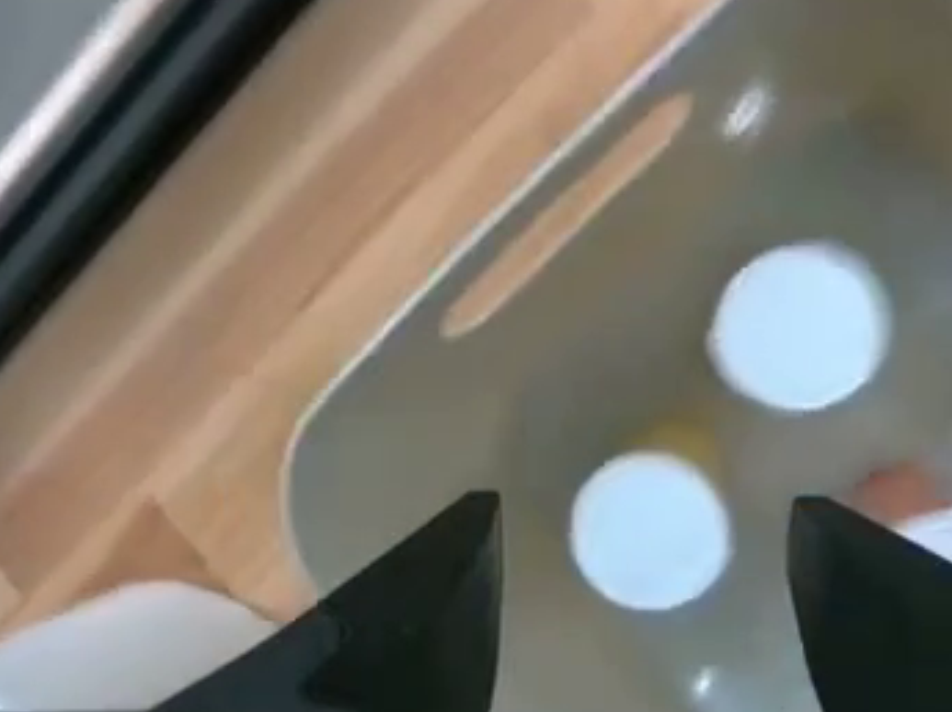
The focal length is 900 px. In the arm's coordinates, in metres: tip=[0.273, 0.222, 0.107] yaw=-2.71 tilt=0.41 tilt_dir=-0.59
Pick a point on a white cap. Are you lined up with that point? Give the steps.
White cap: at (649, 509)
Spot straight below the gripper: (686, 486)
Error right in the image ≈ -0.006 m
Error up in the image ≈ -0.004 m
Image right, in the arm's axes = (cos(yaw), sin(yaw)) = (cos(-2.71), sin(-2.71)) = (-0.908, -0.418)
Image up, in the arm's axes = (-sin(yaw), cos(yaw)) = (0.418, -0.908)
Move = error right × image right + error up × image up = -0.006 × (-0.908, -0.418) + (-0.004) × (0.418, -0.908) = (0.004, 0.006) m
Goal = tip + move = (0.273, 0.222) + (0.004, 0.006) = (0.277, 0.228) m
Length of the move = √(0.004² + 0.006²) = 0.007 m
Lined up (within 0.02 m)? 0.007 < 0.02, so yes
